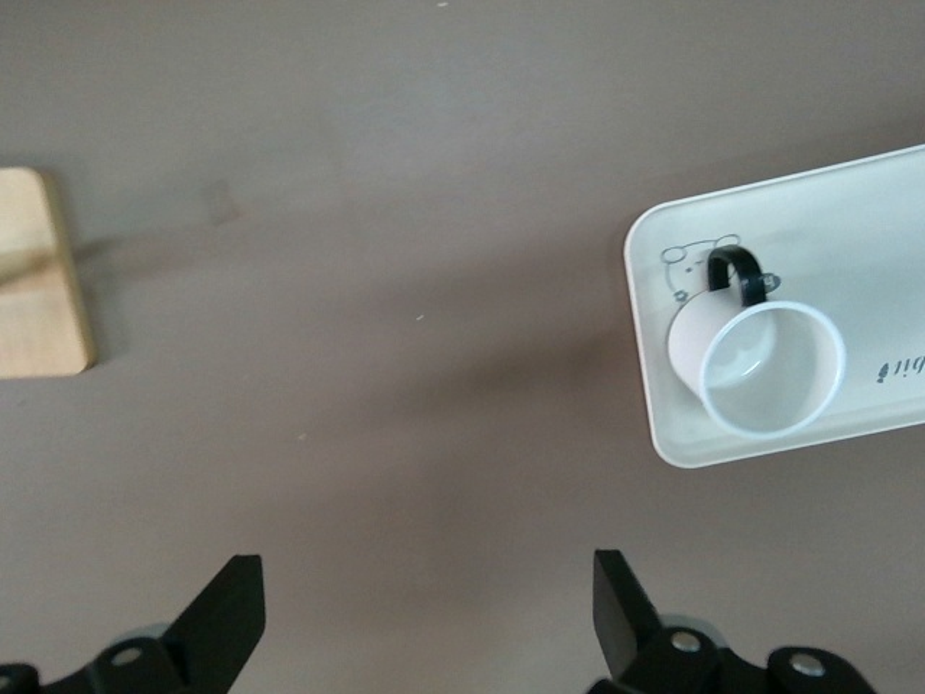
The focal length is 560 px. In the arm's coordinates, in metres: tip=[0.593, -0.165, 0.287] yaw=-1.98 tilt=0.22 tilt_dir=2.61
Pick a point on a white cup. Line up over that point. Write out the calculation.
White cup: pixel (762, 362)
Spot straight below the gripper: (463, 320)
Gap right in the image ~ 0.241 m
Gap up in the image ~ -0.037 m
Image right, in the arm's axes = (cos(yaw), sin(yaw)) = (cos(-1.98), sin(-1.98)) = (-0.398, -0.917)
Image up, in the arm's axes = (-sin(yaw), cos(yaw)) = (0.917, -0.398)
Move = gap right * image right + gap up * image up = 0.241 * (-0.398, -0.917) + (-0.037) * (0.917, -0.398) = (-0.130, -0.206) m
Goal = tip + move = (0.593, -0.165) + (-0.130, -0.206) = (0.463, -0.371) m
Length of the move = sqrt((-0.130)**2 + (-0.206)**2) = 0.244 m
Lined up before moving (within 0.02 m)? 0.244 >= 0.02, so no
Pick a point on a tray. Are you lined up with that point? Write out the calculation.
Tray: pixel (836, 232)
Spot straight below the gripper: (463, 320)
Gap right in the image ~ 0.282 m
Gap up in the image ~ 0.066 m
Image right, in the arm's axes = (cos(yaw), sin(yaw)) = (cos(-1.98), sin(-1.98)) = (-0.398, -0.917)
Image up, in the arm's axes = (-sin(yaw), cos(yaw)) = (0.917, -0.398)
Move = gap right * image right + gap up * image up = 0.282 * (-0.398, -0.917) + 0.066 * (0.917, -0.398) = (-0.052, -0.285) m
Goal = tip + move = (0.593, -0.165) + (-0.052, -0.285) = (0.541, -0.450) m
Length of the move = sqrt((-0.052)**2 + (-0.285)**2) = 0.290 m
Lined up (within 0.02 m)? 0.290 >= 0.02, so no
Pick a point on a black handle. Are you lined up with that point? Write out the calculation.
Black handle: pixel (724, 256)
Spot straight below the gripper: (463, 320)
Gap right in the image ~ 0.186 m
Gap up in the image ~ 0.053 m
Image right, in the arm's axes = (cos(yaw), sin(yaw)) = (cos(-1.98), sin(-1.98)) = (-0.398, -0.917)
Image up, in the arm's axes = (-sin(yaw), cos(yaw)) = (0.917, -0.398)
Move = gap right * image right + gap up * image up = 0.186 * (-0.398, -0.917) + 0.053 * (0.917, -0.398) = (-0.025, -0.192) m
Goal = tip + move = (0.593, -0.165) + (-0.025, -0.192) = (0.568, -0.357) m
Length of the move = sqrt((-0.025)**2 + (-0.192)**2) = 0.194 m
Lined up (within 0.02 m)? 0.194 >= 0.02, so no
